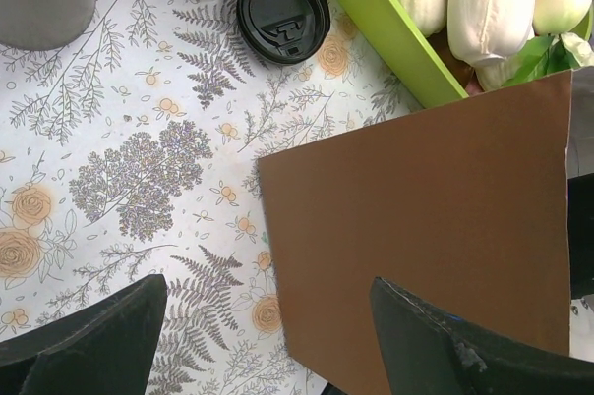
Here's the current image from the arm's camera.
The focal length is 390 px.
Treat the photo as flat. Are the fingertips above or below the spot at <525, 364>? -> above
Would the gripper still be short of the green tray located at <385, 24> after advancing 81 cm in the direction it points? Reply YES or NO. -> NO
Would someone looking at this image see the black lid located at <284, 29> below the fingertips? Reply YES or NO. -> NO
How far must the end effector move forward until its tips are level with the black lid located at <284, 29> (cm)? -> 31.3
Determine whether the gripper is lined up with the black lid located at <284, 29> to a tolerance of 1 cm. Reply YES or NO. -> NO
